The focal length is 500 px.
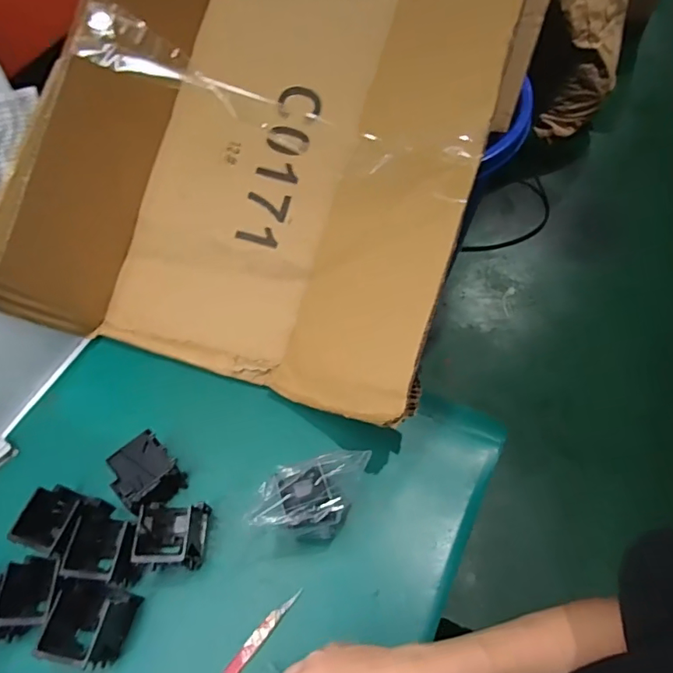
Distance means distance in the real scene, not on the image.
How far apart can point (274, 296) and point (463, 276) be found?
3.521 ft

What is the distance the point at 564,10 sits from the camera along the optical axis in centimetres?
177.9

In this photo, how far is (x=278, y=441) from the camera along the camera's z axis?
66.0 centimetres

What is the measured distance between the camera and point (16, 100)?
55.5 cm

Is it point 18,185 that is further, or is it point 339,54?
point 339,54

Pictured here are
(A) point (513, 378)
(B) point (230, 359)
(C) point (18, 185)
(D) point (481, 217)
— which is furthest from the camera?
(D) point (481, 217)

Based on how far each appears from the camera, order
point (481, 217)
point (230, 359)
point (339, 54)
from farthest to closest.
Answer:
point (481, 217), point (339, 54), point (230, 359)

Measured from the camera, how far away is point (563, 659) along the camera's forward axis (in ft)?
1.23

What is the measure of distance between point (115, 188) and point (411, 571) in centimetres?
63.6

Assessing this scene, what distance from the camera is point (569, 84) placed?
1.97m

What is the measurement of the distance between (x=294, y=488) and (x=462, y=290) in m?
1.23

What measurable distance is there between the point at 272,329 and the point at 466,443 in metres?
0.31

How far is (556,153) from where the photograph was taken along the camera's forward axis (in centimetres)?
210.1

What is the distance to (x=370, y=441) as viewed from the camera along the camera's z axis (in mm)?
631

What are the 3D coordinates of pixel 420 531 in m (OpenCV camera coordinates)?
(0.098, 0.228, 0.568)

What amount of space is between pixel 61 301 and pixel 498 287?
1329 millimetres

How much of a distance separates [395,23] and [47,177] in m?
0.53

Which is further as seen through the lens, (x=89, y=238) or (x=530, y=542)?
(x=530, y=542)

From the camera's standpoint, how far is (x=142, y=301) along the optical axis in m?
0.74

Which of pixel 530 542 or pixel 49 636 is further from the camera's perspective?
pixel 530 542

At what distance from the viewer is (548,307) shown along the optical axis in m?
1.64

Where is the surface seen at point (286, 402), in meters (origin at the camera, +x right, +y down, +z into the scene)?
(-0.066, 0.090, 0.674)

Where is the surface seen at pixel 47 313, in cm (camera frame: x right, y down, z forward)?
(-33.2, -2.4, 59.8)
